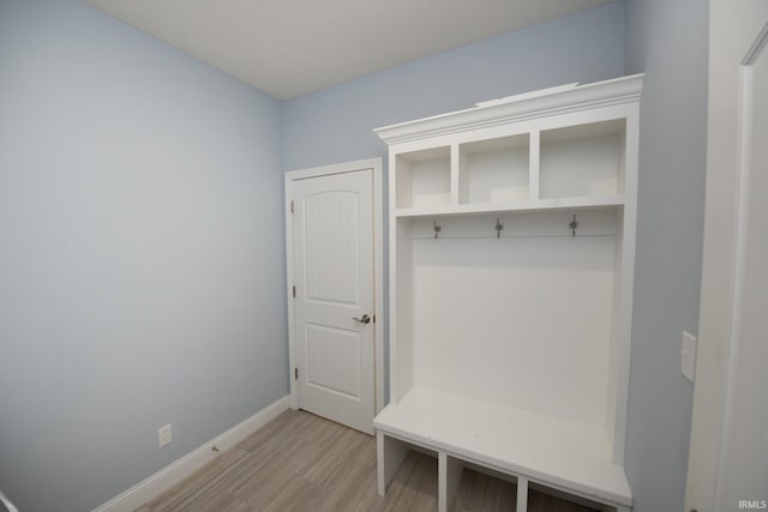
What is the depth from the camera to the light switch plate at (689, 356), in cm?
72.2
